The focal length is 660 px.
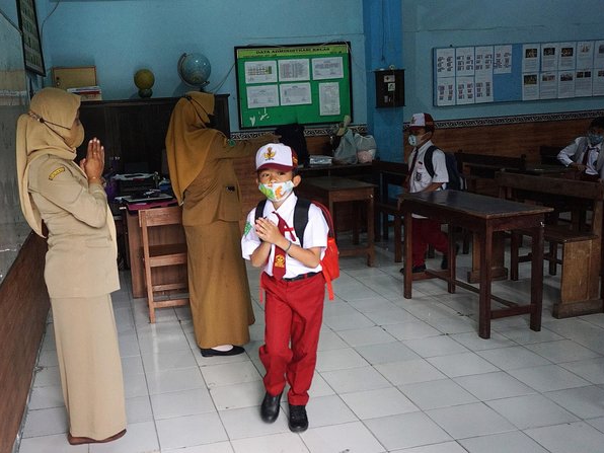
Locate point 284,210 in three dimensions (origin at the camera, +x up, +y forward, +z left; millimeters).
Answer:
(70, 2855, 77)

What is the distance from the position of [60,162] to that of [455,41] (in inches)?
233

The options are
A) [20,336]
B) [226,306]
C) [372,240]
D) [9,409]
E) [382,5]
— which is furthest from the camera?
[382,5]

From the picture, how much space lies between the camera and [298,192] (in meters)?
6.72

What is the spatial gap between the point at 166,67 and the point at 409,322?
378 cm

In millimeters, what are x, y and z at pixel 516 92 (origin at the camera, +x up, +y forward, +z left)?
(1575, 7837, -2523)

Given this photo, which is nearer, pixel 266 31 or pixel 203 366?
pixel 203 366

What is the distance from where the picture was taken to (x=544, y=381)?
3465 mm

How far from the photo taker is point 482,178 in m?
7.04

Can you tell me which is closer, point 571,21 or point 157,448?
point 157,448

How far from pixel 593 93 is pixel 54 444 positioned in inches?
290

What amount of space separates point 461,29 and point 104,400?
243 inches

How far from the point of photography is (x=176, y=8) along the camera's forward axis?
6.65 m

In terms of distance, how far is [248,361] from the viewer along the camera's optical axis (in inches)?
154

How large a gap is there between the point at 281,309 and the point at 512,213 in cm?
178

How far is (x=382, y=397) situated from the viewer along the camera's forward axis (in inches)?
131

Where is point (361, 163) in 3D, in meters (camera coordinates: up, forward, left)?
(0.66, 6.92, -0.62)

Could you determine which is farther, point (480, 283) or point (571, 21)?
point (571, 21)

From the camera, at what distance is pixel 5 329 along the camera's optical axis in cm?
286

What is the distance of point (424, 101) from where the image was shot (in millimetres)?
7582

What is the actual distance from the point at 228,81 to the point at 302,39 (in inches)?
37.1

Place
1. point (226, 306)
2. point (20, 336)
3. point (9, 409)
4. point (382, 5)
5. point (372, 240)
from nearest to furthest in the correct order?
point (9, 409), point (20, 336), point (226, 306), point (372, 240), point (382, 5)

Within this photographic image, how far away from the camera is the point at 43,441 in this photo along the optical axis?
9.81 ft
